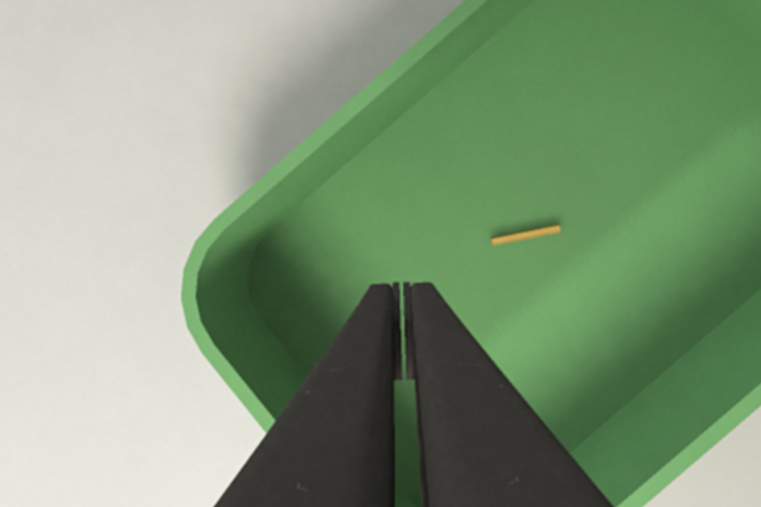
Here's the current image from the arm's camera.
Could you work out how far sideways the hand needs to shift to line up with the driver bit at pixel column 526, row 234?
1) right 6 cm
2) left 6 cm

1) right 6 cm

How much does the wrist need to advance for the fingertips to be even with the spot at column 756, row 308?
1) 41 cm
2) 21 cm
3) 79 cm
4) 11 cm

4) 11 cm

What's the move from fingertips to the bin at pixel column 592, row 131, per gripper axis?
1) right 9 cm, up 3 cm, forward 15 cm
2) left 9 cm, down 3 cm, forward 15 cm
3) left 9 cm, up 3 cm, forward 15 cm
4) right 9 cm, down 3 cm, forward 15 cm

1) right 9 cm, up 3 cm, forward 15 cm

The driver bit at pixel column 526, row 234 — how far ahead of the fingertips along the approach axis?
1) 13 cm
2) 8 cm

1) 13 cm

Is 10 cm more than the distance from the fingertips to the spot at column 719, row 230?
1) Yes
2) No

2) No

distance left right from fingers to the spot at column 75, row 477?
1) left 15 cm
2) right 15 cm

1) left 15 cm

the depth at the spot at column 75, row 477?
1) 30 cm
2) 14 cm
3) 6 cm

1) 30 cm

